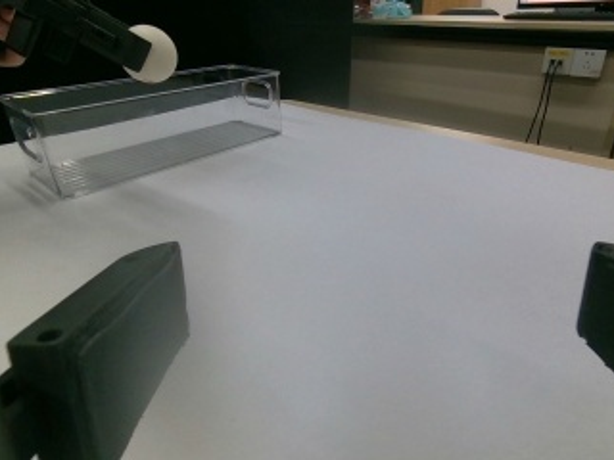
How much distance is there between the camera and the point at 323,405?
173mm

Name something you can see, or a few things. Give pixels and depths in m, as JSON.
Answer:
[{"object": "ball", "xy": [154, 50], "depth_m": 0.304}]

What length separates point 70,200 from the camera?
0.378 metres

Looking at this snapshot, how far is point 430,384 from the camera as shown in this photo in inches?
6.95

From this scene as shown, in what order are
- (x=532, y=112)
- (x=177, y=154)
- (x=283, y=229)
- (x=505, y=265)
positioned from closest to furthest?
(x=505, y=265), (x=283, y=229), (x=177, y=154), (x=532, y=112)

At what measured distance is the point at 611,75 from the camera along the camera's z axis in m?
1.236

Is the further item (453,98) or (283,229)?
(453,98)

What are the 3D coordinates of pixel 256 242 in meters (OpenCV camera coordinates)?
(-0.034, 0.009, 0.293)

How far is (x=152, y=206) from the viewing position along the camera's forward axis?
35.6cm

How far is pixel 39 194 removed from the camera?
0.394 metres

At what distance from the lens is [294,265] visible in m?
0.265

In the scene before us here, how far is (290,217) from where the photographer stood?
0.322 meters

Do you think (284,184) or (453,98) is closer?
(284,184)

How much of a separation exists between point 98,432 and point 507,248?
10.18 inches

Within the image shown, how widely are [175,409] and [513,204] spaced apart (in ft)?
0.903

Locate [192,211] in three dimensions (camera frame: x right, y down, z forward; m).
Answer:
(-0.090, -0.015, 0.342)

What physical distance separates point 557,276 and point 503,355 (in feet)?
0.261

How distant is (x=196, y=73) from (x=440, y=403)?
0.451m
